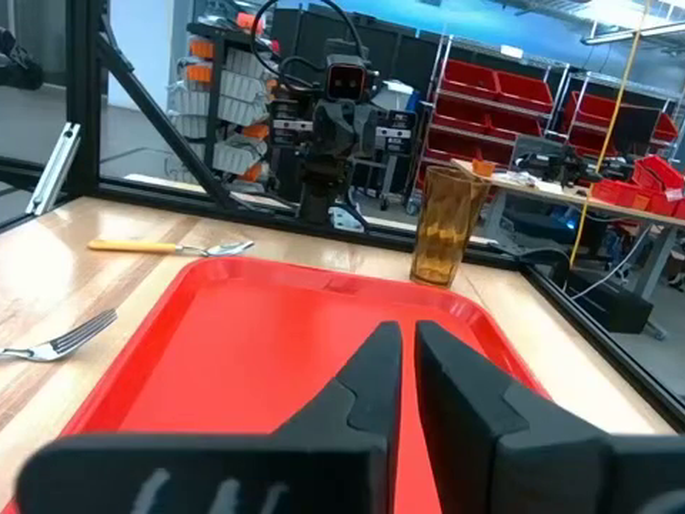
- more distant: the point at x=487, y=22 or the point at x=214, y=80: The point at x=487, y=22.
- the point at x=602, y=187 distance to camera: 2.51 metres.
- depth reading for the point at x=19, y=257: 0.49 metres.
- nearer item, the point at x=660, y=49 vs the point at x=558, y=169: The point at x=558, y=169.
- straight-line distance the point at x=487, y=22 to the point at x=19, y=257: 4.86 metres.
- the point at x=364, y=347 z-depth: 0.09 metres.
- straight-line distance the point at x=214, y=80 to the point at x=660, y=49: 4.61 metres.
